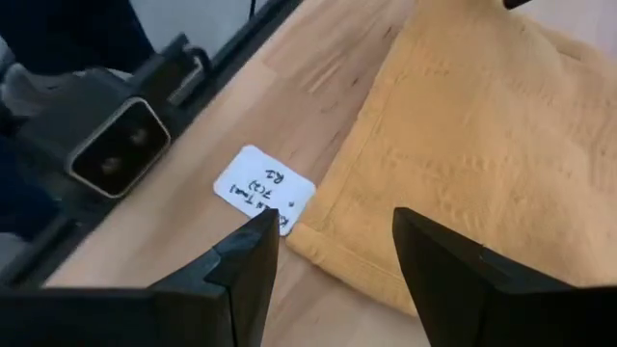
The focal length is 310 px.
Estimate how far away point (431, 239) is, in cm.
8.0
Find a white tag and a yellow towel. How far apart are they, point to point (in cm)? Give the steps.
White tag: at (257, 184), depth ~ 18.2 cm
Yellow towel: at (480, 145), depth ~ 19.2 cm
Difference across the image ~ 13.8 cm
Depth difference = 19.2 - 18.2 = 1.0 cm
Total distance = sqrt(difference across the image**2 + depth difference**2) = sqrt(13.8**2 + 1.0**2) = 13.8 cm
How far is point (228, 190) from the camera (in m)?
0.180
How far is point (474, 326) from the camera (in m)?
0.064
